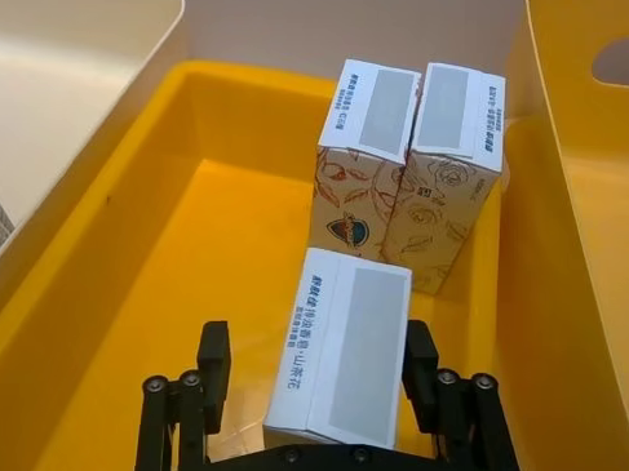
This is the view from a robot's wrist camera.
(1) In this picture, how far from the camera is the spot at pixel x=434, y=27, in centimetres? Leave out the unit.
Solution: 33
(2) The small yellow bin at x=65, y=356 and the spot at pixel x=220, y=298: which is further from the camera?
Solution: spot at pixel x=220, y=298
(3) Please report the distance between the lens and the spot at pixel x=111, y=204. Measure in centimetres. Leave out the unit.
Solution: 23
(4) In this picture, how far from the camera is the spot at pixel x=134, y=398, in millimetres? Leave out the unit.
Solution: 235
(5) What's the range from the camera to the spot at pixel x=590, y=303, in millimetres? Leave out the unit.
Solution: 150
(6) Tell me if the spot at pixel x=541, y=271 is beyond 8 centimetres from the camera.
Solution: Yes.
